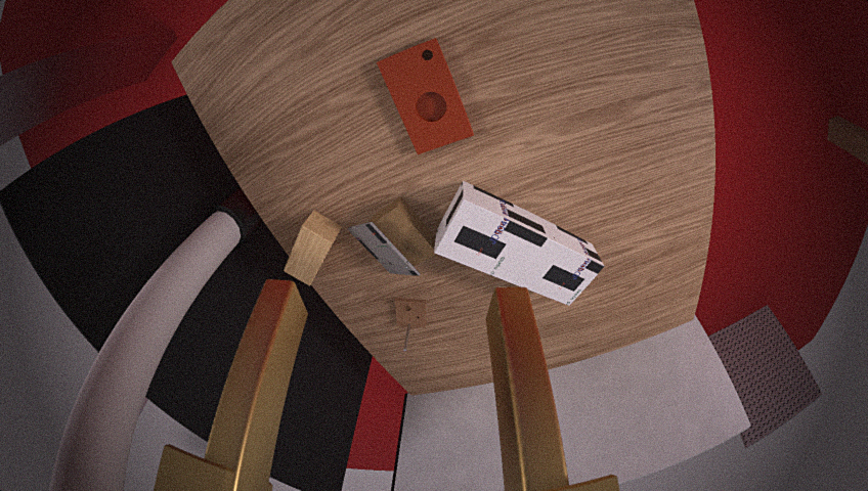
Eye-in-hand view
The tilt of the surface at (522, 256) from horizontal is 0 deg.
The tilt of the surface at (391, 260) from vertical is 54 deg.
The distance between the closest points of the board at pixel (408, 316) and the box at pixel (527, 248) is 14.1 centimeters.
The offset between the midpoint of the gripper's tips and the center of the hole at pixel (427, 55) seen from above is 8.6 centimeters.
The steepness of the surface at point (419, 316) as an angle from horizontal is 0 deg.
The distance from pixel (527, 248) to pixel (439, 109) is 20.9 centimeters.
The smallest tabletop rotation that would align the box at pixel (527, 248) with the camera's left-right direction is 23 deg.
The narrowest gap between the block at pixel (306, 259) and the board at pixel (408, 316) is 14.2 centimeters.
